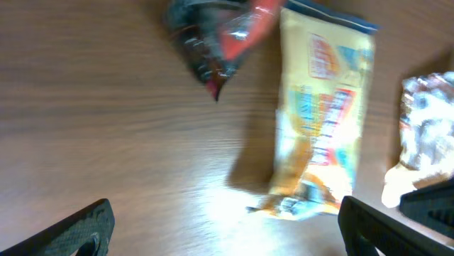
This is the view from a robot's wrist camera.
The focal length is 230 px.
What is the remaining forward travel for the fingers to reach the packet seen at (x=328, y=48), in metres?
Roughly 0.161 m.
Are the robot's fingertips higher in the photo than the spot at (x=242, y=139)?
No.
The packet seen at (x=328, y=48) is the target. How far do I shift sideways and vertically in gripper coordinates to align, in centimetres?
9.7 cm right, 4.4 cm up.
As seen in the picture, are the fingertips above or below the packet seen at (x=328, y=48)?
Below.
